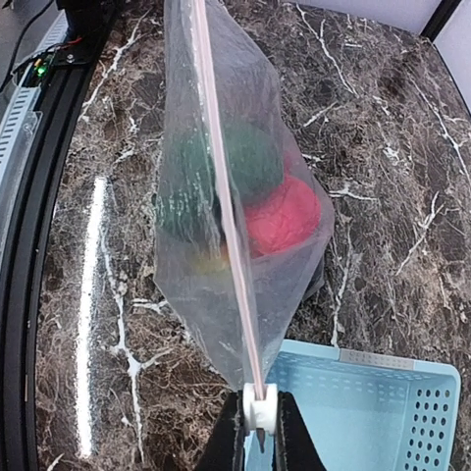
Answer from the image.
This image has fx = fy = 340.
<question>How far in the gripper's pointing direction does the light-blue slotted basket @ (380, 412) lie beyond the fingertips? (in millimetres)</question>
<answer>151mm</answer>
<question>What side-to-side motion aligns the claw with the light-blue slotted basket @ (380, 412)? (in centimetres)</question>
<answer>13.8cm right</answer>
